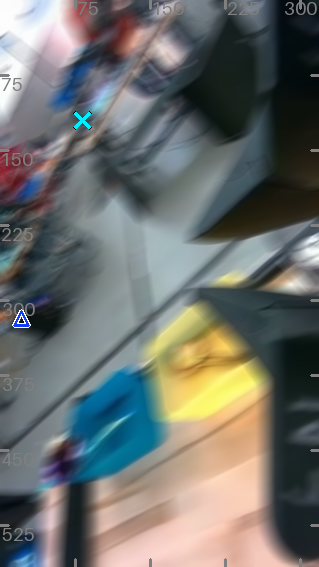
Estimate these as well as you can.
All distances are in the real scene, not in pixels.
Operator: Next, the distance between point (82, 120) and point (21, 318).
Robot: 2.25m.
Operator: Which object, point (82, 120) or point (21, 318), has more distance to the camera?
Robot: Point (21, 318).
